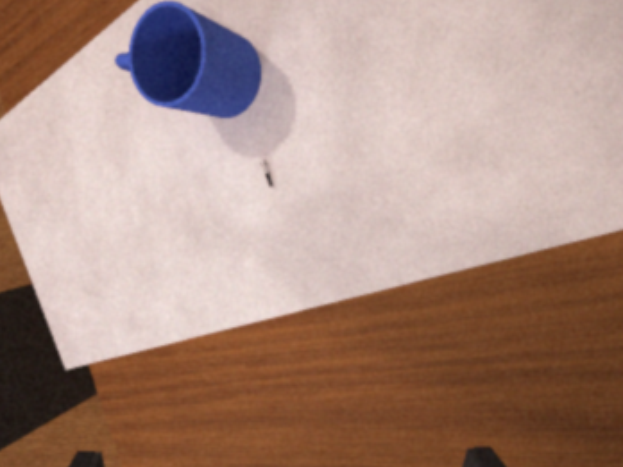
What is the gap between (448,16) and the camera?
304 millimetres

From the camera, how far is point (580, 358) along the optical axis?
0.302m

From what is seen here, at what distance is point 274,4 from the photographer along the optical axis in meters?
0.342

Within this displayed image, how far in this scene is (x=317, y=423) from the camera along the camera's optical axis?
377 millimetres

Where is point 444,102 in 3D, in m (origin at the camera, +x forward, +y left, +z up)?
(0.311, -0.087, 0.086)

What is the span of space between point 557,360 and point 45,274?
520 millimetres

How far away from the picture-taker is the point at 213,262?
393mm

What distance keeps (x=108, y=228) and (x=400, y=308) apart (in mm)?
307

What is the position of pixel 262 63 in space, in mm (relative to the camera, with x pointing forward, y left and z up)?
(351, 42, 135)

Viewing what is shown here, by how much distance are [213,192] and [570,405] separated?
1.033 ft

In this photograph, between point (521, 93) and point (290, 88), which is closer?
point (521, 93)

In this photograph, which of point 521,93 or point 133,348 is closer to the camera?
point 521,93

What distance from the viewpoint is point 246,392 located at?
0.400m

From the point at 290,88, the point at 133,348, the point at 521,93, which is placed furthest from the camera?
the point at 133,348

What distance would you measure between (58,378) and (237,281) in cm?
165.9

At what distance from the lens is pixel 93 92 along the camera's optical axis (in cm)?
41.5

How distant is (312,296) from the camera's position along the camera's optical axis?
36.2cm
